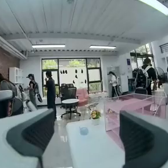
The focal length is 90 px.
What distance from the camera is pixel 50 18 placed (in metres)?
1.836

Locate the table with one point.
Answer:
(93,153)

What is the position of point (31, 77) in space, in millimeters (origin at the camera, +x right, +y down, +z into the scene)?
(-2242, -220, 3472)

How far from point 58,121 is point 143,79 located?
2.721 metres

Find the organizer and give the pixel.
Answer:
(132, 108)

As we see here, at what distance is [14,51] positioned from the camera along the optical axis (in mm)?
2770

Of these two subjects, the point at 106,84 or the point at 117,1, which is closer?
the point at 117,1

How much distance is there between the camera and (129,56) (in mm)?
5236

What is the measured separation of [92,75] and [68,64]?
1488mm

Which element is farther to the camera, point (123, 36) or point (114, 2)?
point (123, 36)

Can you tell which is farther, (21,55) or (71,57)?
(71,57)

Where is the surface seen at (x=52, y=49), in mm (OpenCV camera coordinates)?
(-1639, -1728, 4155)

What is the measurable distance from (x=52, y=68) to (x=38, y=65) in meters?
0.792

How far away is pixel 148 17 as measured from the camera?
5.652 feet

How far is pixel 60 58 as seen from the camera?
14.959ft

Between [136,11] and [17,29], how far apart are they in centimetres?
351.6

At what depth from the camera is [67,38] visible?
2.673m

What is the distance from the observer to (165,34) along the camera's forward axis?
2283mm

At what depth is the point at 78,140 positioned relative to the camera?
632 mm
